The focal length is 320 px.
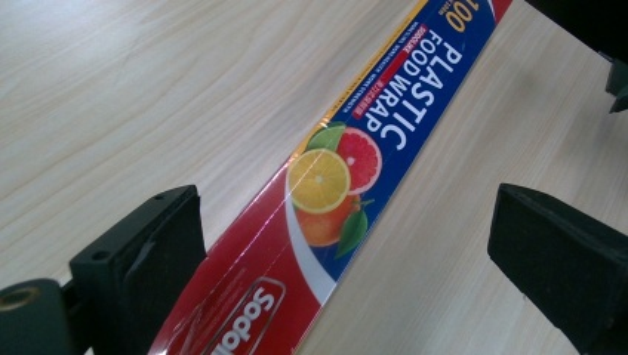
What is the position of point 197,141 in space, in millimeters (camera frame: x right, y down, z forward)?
(-72, -23, 200)

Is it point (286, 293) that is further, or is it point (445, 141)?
point (445, 141)

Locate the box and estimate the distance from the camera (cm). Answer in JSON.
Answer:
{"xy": [348, 178], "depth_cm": 14.7}

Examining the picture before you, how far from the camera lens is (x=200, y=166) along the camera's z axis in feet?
0.64

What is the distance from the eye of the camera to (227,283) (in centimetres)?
12.5

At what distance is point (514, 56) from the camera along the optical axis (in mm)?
273

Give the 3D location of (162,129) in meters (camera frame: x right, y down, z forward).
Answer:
(-0.094, -0.030, 0.198)

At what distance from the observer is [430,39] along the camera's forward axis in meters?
0.19

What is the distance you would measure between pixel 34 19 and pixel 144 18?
0.07 meters

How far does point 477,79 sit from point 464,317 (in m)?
0.18

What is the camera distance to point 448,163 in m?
0.22

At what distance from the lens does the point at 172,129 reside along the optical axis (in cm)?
19.9

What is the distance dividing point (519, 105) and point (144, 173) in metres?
0.28

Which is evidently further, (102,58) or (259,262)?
(102,58)

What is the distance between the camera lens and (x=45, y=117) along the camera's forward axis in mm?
188

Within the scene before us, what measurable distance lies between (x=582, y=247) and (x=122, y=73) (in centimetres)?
24.2

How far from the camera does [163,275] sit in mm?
73
